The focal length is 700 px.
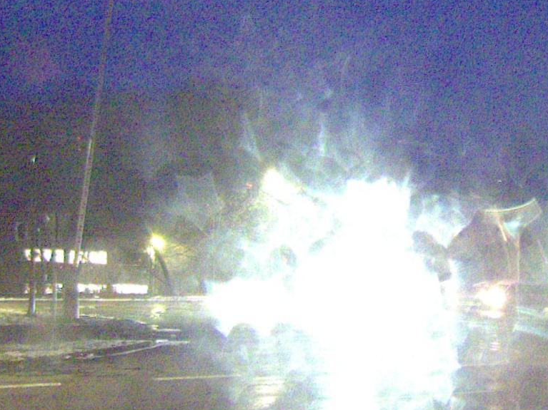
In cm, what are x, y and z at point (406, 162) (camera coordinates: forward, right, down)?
(6226, 1174, -369)

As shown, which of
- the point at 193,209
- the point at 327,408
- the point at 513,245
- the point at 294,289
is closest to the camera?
the point at 327,408

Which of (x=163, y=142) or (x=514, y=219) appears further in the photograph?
(x=514, y=219)

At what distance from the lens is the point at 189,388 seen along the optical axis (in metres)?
10.4

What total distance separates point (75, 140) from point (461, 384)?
19.5 m

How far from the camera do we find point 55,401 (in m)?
9.34

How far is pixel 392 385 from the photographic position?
33.8 ft

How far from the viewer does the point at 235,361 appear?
1364 centimetres

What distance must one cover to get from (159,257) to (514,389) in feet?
165

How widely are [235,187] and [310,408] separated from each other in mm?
48302

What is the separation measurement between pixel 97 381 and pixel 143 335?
7169mm

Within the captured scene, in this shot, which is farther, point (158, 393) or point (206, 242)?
point (206, 242)

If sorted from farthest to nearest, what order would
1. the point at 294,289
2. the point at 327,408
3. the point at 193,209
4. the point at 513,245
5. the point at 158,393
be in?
the point at 513,245 > the point at 294,289 > the point at 193,209 > the point at 158,393 > the point at 327,408

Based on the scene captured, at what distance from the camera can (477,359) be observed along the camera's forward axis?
14.4m

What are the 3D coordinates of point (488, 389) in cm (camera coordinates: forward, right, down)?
(1000, 319, 264)

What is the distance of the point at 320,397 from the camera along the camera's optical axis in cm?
969

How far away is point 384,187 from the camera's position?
56.8m

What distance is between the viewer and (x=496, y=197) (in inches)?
2621

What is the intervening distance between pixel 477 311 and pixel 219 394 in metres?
29.6

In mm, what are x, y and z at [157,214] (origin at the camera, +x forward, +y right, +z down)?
(52071, -8179, 754)

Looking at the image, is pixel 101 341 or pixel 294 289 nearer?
pixel 101 341

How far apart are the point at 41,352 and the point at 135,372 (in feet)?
10.9

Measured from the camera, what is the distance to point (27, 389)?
10.2m
